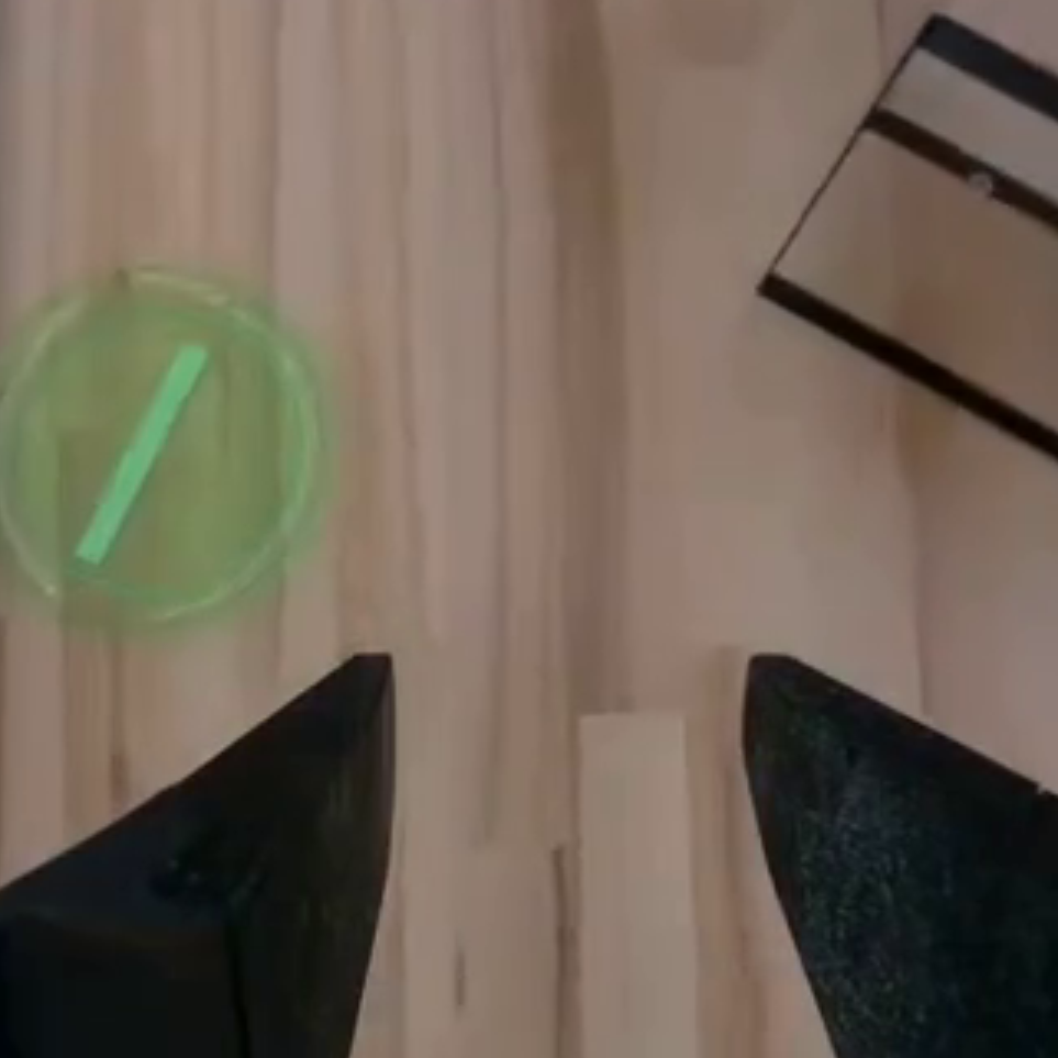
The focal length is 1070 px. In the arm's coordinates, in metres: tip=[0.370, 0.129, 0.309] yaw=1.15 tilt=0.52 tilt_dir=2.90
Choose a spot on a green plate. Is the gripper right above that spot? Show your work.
Green plate: pixel (149, 453)
Going straight down, the gripper lands at: (604, 705)
Gap right in the picture ≈ -0.184 m
Gap up in the picture ≈ 0.102 m
Picture right, in the arm's axes = (cos(yaw), sin(yaw)) = (cos(1.15), sin(1.15)) = (0.408, 0.913)
Picture up, in the arm's axes = (-sin(yaw), cos(yaw)) = (-0.913, 0.408)
Move = gap right · picture right + gap up · picture up = -0.184 · (0.408, 0.913) + 0.102 · (-0.913, 0.408) = (-0.168, -0.126) m
Target = tip + move = (0.370, 0.129) + (-0.168, -0.126) = (0.202, 0.003) m
Length of the move = √((-0.168)² + (-0.126)²) = 0.210 m
Lined up (within 0.02 m)? 0.210 ≥ 0.02, so no
